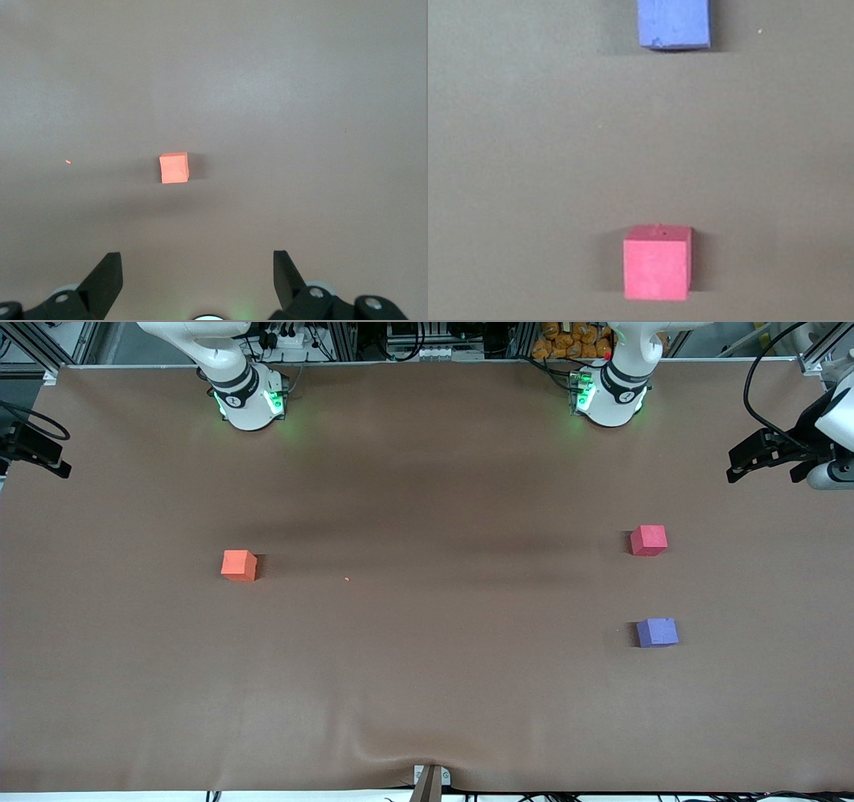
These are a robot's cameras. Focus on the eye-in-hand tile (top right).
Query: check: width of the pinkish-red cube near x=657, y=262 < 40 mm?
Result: No
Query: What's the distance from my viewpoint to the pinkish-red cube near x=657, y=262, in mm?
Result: Approx. 580 mm
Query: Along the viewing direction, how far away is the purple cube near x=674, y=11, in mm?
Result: Approx. 532 mm
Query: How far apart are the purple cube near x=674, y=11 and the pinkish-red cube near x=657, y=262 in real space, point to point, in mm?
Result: Approx. 229 mm
